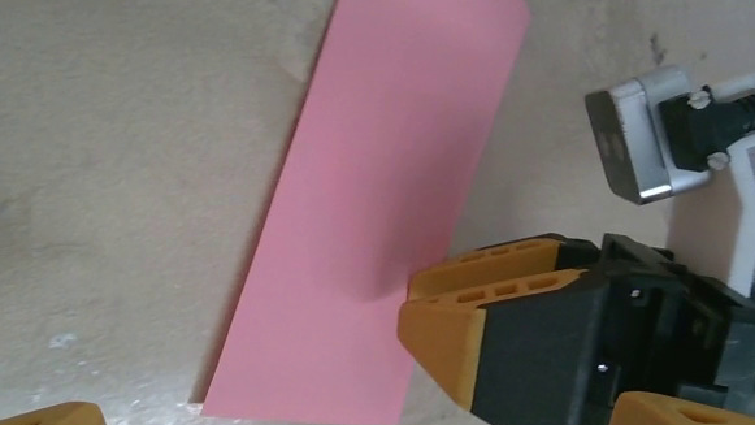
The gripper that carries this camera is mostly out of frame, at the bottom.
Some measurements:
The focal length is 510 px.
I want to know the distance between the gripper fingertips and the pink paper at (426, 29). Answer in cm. 15.8 cm
